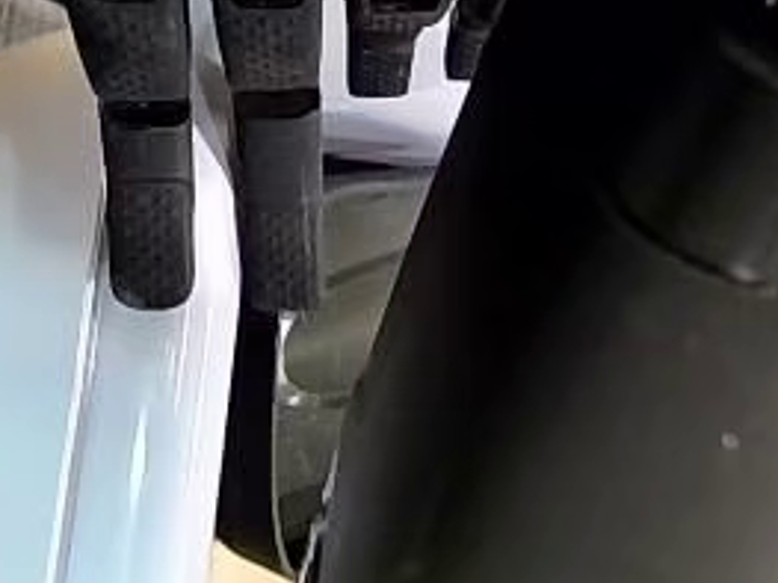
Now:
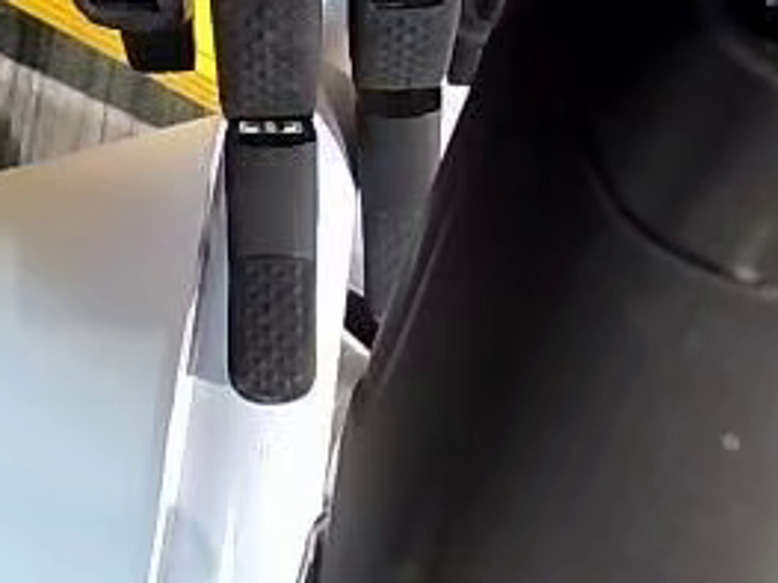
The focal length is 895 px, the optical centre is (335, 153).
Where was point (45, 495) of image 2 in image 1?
[0, 357]
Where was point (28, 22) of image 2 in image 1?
out of view
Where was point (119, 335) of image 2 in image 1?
[65, 204]
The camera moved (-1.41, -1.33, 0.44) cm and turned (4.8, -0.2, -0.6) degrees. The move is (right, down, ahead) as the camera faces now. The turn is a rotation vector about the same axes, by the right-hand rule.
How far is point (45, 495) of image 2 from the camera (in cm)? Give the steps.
Match in image 1: (0, 357)
Lens distortion: small
Corrected for the turn = (0, 357) rotated by (-4.8, 0.2, 0.6) degrees = (-7, 434)
Disparity in y = 434 − 495 = -61 px
Pixels from centre = 434 − 153 = 281 px
Depth = (focal length × move down − pixels from centre × move ahead) ÷ disparity = (895 × (-1.33) − 281 × 0.44) ÷ (-61) = (-1190.35 − 123.64) ÷ (-61) = -1313.99 ÷ (-61) = 21.5 cm
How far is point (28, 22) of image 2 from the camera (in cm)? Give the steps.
Match in image 1: out of view, so can't triangulate
Depth ≈ 67.0 cm
